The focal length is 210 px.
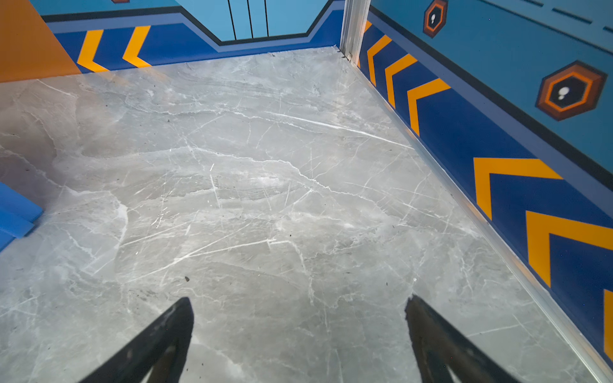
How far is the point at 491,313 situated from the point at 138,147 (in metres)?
0.431

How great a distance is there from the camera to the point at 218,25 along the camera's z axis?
44.6 cm

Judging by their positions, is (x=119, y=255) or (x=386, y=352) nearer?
(x=386, y=352)

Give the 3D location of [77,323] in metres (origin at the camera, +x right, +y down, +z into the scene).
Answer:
(-0.184, 0.108, 0.178)

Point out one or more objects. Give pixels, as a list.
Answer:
- bin (13, 212)

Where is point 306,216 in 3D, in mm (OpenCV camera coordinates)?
(7, 33, 237)

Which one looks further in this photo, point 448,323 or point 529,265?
point 529,265

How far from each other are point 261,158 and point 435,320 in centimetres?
24.5

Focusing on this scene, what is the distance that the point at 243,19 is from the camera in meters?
0.449

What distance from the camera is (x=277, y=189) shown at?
258 millimetres

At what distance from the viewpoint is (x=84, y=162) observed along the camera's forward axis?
0.280 m

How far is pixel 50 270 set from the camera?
20.1 centimetres

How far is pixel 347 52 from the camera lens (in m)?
0.522

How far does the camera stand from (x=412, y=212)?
240 mm

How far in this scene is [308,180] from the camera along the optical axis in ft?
0.872

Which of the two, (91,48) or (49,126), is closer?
(49,126)

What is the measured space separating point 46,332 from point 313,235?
234 millimetres

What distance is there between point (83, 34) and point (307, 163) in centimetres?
49.5
